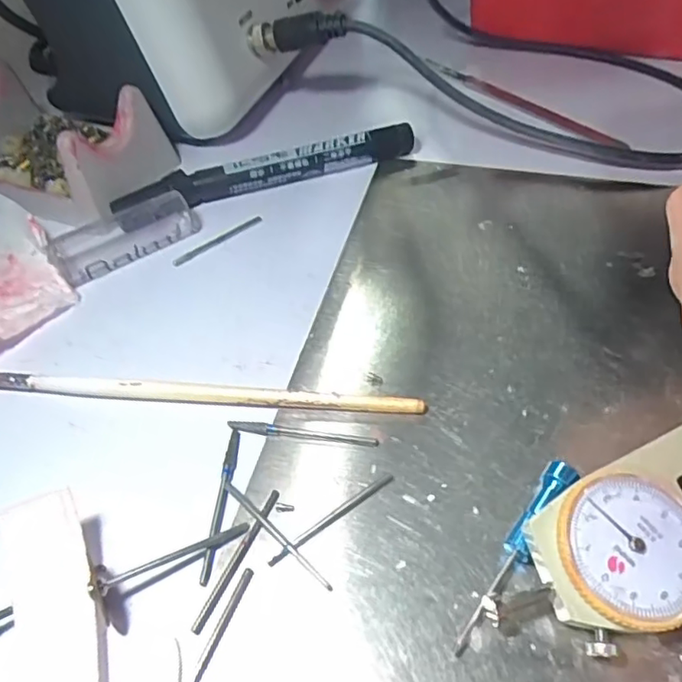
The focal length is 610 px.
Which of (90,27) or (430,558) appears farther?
(90,27)

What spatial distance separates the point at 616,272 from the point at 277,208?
149 mm

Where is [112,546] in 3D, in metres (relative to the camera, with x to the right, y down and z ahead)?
(-0.067, 0.060, 0.178)

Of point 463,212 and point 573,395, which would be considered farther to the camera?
point 463,212

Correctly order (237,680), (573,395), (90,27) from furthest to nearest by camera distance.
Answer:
(90,27) > (573,395) > (237,680)

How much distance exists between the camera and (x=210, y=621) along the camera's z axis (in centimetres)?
16.2

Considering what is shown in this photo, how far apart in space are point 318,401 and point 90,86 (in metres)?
0.216

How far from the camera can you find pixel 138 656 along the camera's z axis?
0.517 ft

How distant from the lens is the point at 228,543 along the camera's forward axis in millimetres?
175

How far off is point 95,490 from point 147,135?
174 mm

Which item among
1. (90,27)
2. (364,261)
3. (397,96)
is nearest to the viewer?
(364,261)

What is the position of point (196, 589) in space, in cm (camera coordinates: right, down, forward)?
(-4.0, 6.9, 16.8)

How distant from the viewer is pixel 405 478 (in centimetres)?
18.5

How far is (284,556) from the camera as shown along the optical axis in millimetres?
171

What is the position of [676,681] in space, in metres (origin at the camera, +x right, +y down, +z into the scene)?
(0.081, 0.082, 0.145)

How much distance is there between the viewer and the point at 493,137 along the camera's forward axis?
31.1 centimetres

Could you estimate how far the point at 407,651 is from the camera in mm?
154

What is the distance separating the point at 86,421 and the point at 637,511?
0.172 m

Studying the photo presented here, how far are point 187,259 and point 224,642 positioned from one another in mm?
155

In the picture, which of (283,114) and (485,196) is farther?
(283,114)

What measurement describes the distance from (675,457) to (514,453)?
0.144 ft

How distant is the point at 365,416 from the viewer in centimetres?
20.0

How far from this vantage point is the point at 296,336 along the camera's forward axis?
227mm
